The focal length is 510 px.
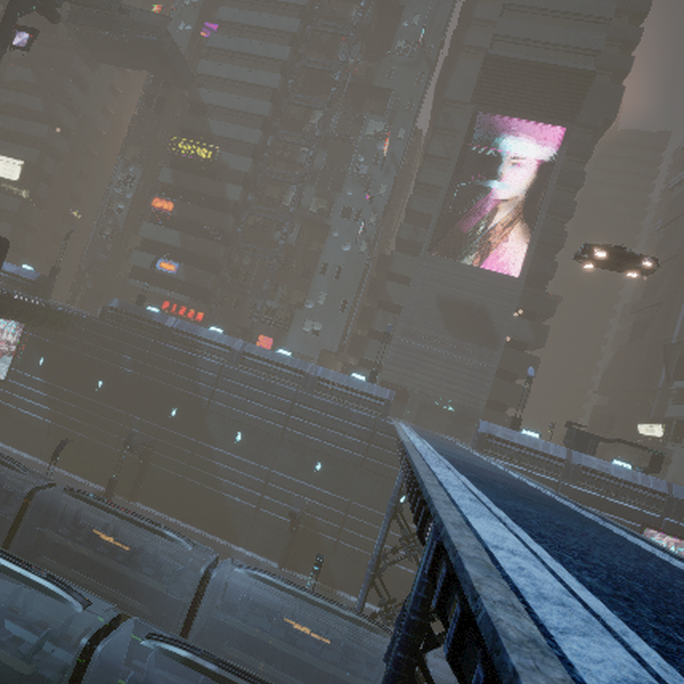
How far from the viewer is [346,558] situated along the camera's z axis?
35326mm

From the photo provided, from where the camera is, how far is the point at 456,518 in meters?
5.35

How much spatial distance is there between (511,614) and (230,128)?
53811 mm

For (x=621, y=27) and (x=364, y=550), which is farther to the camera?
(x=621, y=27)

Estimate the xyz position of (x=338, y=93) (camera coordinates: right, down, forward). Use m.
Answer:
(-0.64, -26.41, 54.56)

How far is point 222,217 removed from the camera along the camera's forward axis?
49013mm

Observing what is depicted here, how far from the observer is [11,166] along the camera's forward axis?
53167 mm

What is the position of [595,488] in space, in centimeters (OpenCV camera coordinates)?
(1587, 937, 3505)

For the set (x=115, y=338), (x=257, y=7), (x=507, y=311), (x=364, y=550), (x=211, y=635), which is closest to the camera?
(x=211, y=635)

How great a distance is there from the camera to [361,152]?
51.8 metres

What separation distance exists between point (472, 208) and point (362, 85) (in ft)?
76.2

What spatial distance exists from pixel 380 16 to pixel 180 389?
4565 cm

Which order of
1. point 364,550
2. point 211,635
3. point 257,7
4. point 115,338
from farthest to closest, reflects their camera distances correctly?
point 257,7 → point 115,338 → point 364,550 → point 211,635

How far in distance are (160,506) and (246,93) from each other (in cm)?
4020

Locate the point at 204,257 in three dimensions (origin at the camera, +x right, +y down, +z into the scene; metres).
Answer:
(-13.71, -8.34, 49.03)

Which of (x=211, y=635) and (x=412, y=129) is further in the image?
(x=412, y=129)

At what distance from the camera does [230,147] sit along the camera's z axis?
50209 mm

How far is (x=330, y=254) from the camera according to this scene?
50793mm

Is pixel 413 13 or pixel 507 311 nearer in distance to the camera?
pixel 507 311

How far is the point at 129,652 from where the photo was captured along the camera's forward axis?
60.9ft

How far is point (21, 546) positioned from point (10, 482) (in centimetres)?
1451

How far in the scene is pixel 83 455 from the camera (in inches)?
1480

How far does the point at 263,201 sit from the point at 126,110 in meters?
31.0
